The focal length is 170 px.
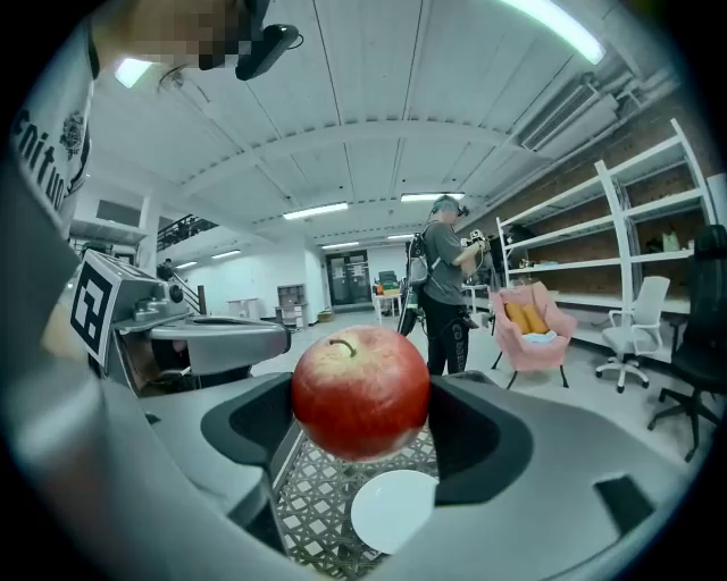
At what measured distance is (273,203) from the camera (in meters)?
2.75

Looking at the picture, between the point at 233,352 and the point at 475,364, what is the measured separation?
1992 mm

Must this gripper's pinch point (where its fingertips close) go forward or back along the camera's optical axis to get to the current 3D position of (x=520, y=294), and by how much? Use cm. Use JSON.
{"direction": "forward", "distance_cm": 121.8}

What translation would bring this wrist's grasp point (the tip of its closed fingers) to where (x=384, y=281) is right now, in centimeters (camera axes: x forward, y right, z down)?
(346.7, 41.9, -22.0)

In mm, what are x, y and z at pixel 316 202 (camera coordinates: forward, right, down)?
(3055, -948, -1709)

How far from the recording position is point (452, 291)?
98.2 cm

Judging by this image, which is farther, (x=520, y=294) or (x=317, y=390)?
(x=520, y=294)

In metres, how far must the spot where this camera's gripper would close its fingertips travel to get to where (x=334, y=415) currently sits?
0.05

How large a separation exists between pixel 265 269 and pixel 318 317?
6.312 ft

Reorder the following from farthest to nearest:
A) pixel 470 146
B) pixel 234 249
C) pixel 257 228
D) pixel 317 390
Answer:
pixel 234 249 → pixel 257 228 → pixel 470 146 → pixel 317 390

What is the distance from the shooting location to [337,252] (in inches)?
192.94

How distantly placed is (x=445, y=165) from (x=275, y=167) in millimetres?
2533

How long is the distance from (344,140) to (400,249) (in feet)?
11.43

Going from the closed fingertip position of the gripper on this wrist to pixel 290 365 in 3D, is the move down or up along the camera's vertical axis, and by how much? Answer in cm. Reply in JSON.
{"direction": "down", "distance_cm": 98.7}

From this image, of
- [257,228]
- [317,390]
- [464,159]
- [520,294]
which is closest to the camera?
[317,390]

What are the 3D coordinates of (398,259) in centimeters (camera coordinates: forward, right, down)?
(470.3, 93.2, -86.3)

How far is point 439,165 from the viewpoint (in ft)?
7.27

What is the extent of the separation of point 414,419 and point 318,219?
414.1cm

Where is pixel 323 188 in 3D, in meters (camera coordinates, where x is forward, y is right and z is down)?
(2.641, -0.717, -1.738)

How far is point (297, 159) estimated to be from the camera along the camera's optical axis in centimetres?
183.1

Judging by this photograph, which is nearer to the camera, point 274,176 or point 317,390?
point 317,390

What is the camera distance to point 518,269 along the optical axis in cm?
204.9

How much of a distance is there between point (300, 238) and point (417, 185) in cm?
305.3

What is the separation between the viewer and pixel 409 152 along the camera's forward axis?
1942mm

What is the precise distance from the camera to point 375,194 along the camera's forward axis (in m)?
3.06

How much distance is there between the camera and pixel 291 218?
268.4 centimetres
